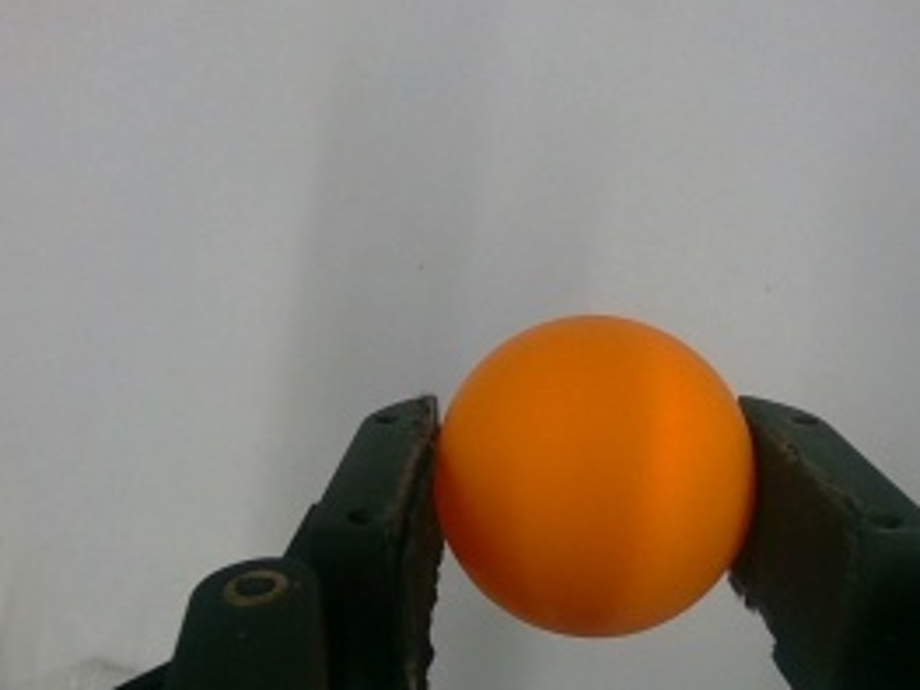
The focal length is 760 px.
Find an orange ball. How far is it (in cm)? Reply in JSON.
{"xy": [596, 450], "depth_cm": 7.3}
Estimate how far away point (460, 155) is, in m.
0.29
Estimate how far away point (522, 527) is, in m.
0.07
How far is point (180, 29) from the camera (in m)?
0.32
